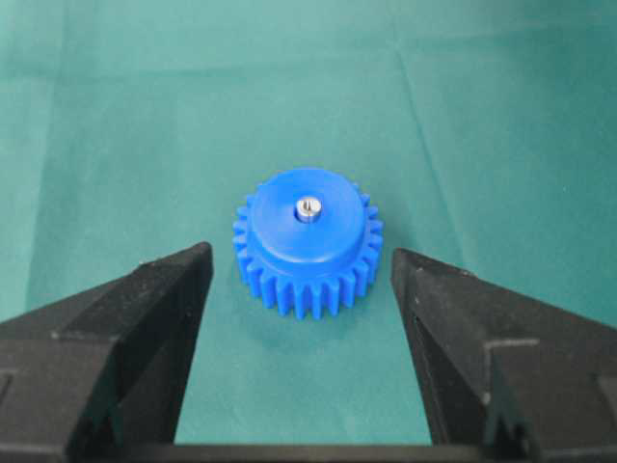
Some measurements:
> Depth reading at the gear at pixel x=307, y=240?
The camera is 309 mm from the gear at pixel x=307, y=240.
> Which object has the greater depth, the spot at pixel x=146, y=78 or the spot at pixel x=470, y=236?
The farther one is the spot at pixel x=146, y=78.
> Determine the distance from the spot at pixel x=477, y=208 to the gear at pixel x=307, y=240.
Roughly 119 mm.
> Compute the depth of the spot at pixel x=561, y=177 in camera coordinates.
Maybe 381 mm.
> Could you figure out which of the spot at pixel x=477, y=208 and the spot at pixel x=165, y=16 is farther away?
The more distant is the spot at pixel x=165, y=16.
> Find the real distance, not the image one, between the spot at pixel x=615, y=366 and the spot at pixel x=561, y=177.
320 mm
